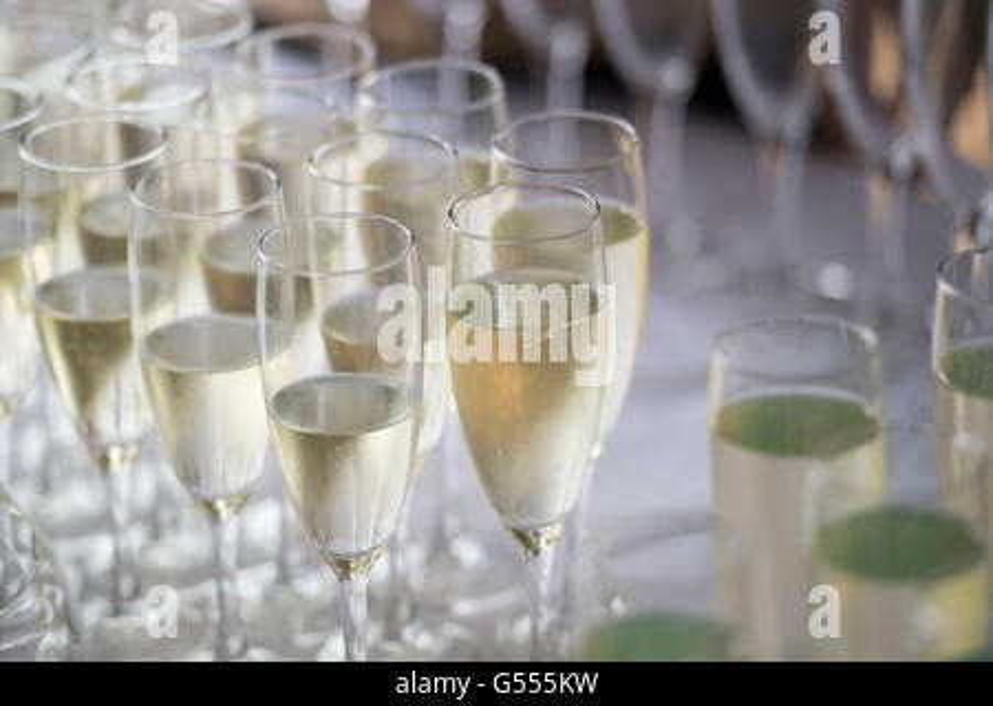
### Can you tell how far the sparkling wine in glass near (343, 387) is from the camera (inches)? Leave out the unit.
31.2

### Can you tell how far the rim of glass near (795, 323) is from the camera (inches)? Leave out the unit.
31.7

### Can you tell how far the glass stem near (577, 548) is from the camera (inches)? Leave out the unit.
36.6

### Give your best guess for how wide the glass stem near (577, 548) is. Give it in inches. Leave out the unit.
0.3

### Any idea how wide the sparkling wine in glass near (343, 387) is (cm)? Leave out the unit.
4.7

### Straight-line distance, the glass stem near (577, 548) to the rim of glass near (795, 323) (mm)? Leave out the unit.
164

